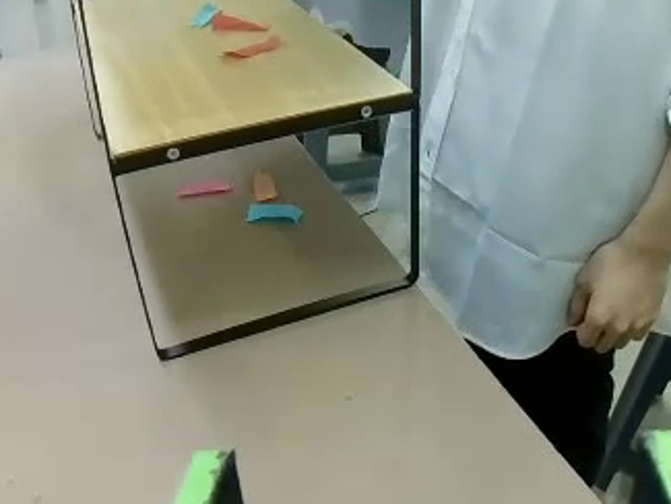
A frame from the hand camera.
From the lens, the shelf at 232,73 is about 533 mm away.
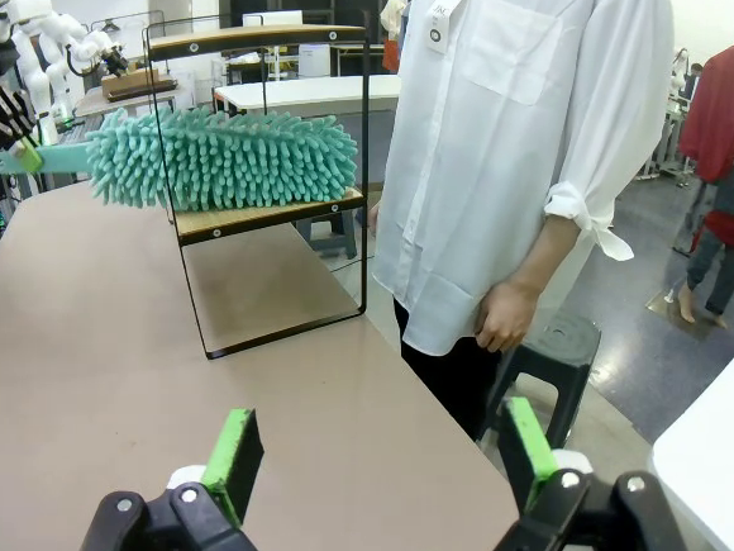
From the lens, the black stool at 551,350 is about 1204 mm away.
